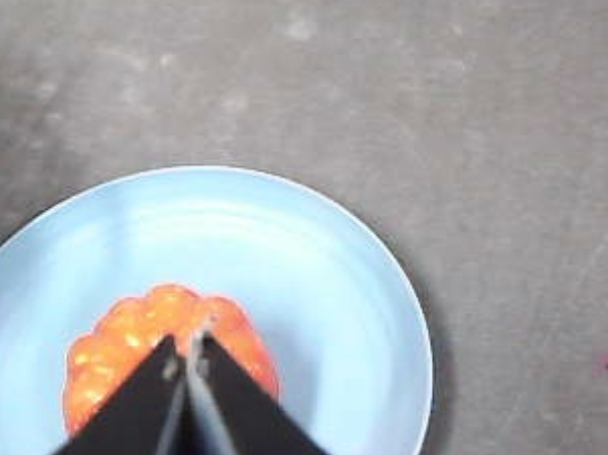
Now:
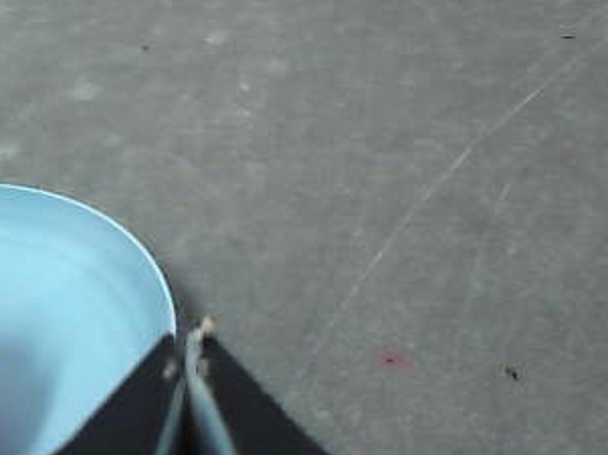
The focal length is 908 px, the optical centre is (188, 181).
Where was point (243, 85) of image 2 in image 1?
[456, 28]
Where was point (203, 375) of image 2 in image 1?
on the gripper
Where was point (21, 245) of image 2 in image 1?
[273, 225]
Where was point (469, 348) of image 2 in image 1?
out of view
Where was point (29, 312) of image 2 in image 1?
[287, 291]
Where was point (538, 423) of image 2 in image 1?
out of view
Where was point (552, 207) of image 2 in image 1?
out of view
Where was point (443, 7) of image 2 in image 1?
out of view
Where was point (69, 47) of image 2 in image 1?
out of view
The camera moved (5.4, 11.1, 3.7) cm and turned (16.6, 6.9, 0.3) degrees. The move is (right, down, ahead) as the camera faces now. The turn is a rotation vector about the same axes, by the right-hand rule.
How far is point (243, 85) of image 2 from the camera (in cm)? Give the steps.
Match in image 1: (456, 28)
Lens distortion: small
With the camera's turn undone = (456, 28) rotated by (-16.6, -6.9, -0.3) degrees = (339, 293)
Shift in y = 293 - 85 = 208 px
Pixels from centre = 293 - 181 = 112 px
Depth = (focal length * move down - pixels from centre * move ahead) / shift = (908 * 11.1 - 112 * 3.7) / 208 = (10078.8 - 414.4) / 208 = 9664.4 / 208 = 46.5 cm
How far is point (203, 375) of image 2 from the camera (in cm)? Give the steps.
Match in image 1: it moves with the camera, so can't triangulate
Depth by eye ≈ 11.2 cm
